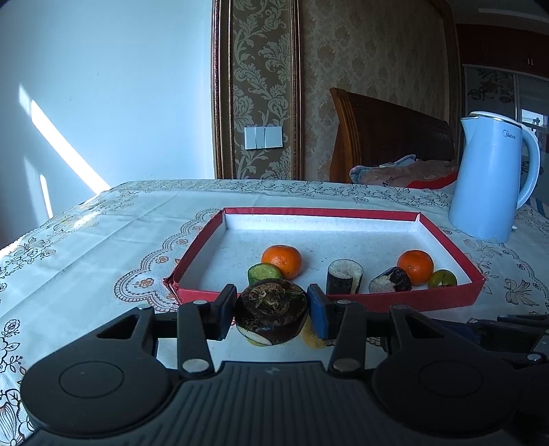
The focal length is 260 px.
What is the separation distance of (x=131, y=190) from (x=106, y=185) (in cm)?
30.2

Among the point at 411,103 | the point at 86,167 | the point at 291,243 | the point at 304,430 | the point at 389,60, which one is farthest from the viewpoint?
the point at 411,103

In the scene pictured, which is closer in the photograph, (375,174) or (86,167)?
(86,167)

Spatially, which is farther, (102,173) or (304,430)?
(102,173)

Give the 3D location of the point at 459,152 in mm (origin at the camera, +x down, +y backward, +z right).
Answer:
(-952, -2478, 2343)

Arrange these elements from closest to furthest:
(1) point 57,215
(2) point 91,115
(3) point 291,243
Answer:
(3) point 291,243 < (1) point 57,215 < (2) point 91,115

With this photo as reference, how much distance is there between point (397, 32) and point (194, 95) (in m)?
1.640

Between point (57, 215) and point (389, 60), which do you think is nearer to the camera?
point (57, 215)

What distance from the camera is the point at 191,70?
2.584 ft

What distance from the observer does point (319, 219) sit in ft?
1.242

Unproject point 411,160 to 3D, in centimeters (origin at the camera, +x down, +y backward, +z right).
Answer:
(-44.4, -146.2, 91.4)

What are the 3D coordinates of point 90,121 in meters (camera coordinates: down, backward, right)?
(-0.375, -0.682, -0.639)

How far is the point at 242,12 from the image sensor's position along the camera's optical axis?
0.747 meters

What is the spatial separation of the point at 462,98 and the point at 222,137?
3171mm

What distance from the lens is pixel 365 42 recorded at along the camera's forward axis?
1.192 metres

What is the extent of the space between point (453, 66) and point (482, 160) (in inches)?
113.25

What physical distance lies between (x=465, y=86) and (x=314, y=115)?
2.984m

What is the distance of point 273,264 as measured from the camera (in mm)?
256

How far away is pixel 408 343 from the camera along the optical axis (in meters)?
0.064

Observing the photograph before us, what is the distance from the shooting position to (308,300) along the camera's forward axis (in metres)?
0.139

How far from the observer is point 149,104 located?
0.774 metres

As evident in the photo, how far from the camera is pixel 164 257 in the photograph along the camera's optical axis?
320 millimetres

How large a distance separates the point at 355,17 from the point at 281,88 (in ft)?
2.732
